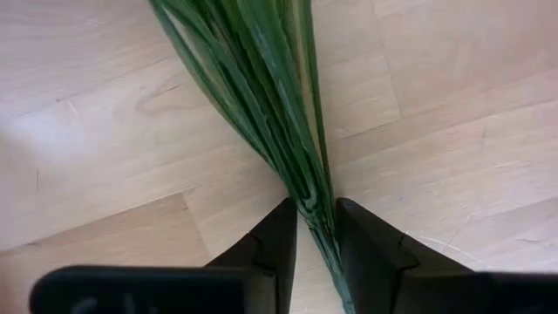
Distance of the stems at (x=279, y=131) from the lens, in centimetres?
8.7
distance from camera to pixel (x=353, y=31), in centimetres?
8.7
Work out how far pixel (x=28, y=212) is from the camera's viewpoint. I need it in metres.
0.102
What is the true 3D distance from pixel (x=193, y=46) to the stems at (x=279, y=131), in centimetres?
3.6
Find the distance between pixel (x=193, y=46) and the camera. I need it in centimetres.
8.3
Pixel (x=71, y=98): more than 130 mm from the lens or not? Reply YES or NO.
NO.
